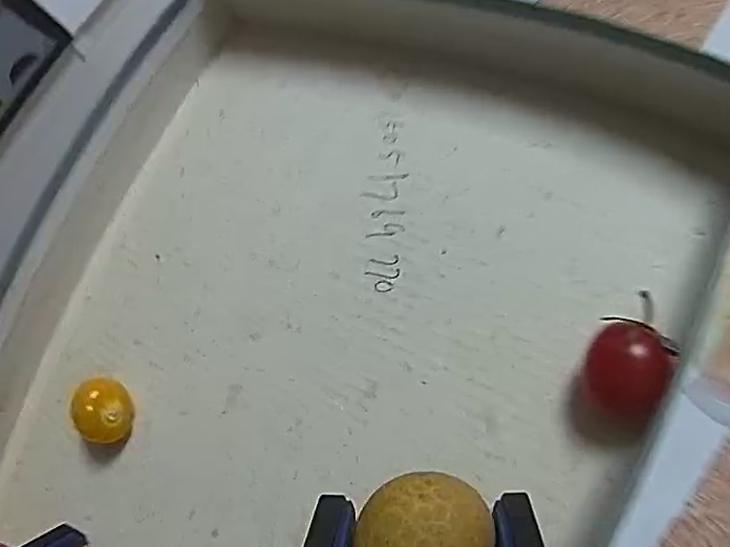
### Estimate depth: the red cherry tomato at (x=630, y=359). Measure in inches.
Measured from the camera, the red cherry tomato at (x=630, y=359) is 5.7 in away.

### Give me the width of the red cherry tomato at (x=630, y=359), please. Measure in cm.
The width across the red cherry tomato at (x=630, y=359) works out to 2.2 cm.

